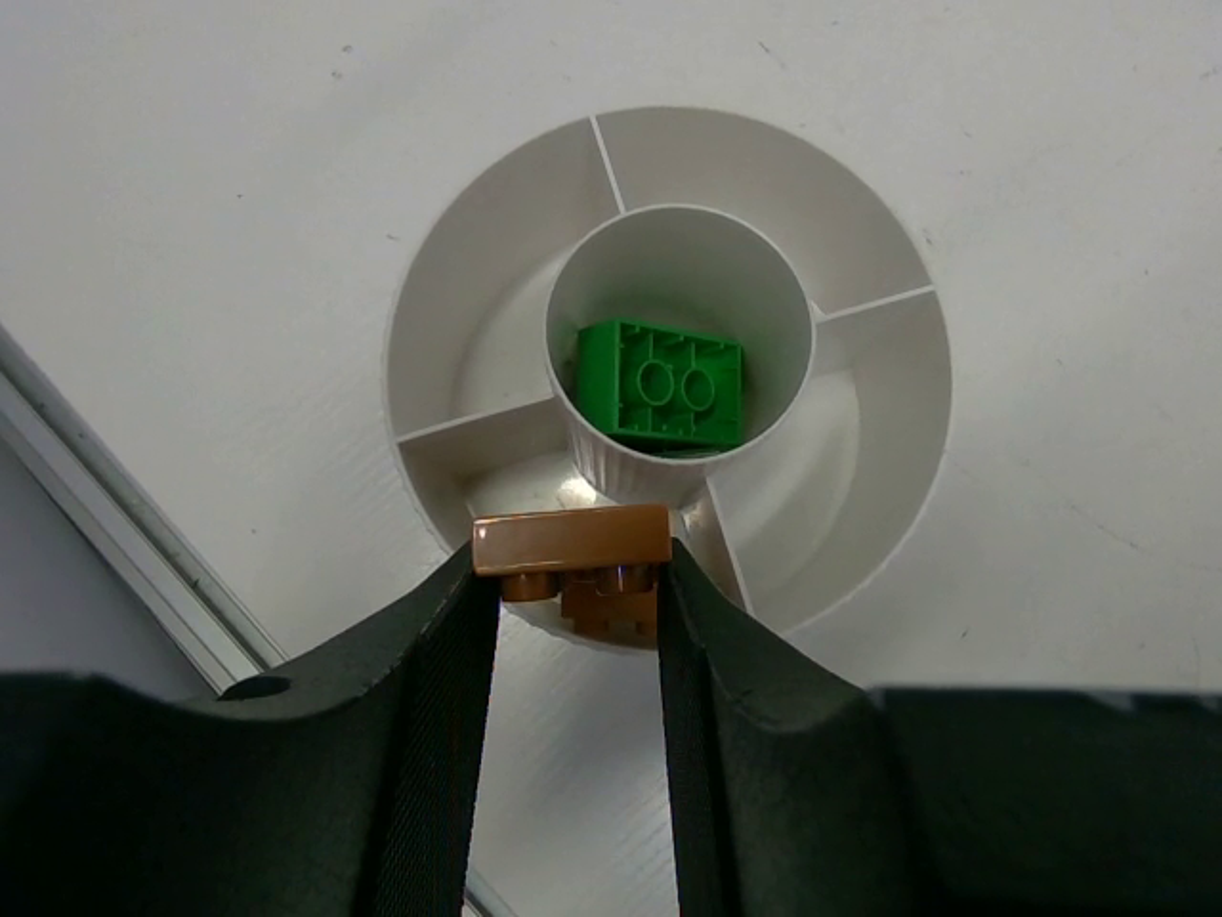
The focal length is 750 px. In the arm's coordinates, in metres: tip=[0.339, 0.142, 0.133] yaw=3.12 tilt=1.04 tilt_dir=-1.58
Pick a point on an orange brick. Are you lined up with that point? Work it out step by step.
Orange brick: at (569, 539)
Where the gripper would land if lowered vertically: (578, 552)
Offset right in the image ≈ 0.001 m
Offset up in the image ≈ 0.000 m
Image right, in the arm's axes = (cos(yaw), sin(yaw)) = (cos(3.12), sin(3.12)) = (-1.000, 0.022)
Image up, in the arm's axes = (-sin(yaw), cos(yaw)) = (-0.022, -1.000)
Move = offset right × image right + offset up × image up = 0.001 × (-1.000, 0.022) + 0.000 × (-0.022, -1.000) = (-0.001, 0.000) m
Target = tip + move = (0.339, 0.142) + (-0.001, 0.000) = (0.338, 0.142) m
Length of the move = √((-0.001)² + 0.000²) = 0.001 m
Lined up (within 0.02 m)? 0.001 < 0.02, so yes
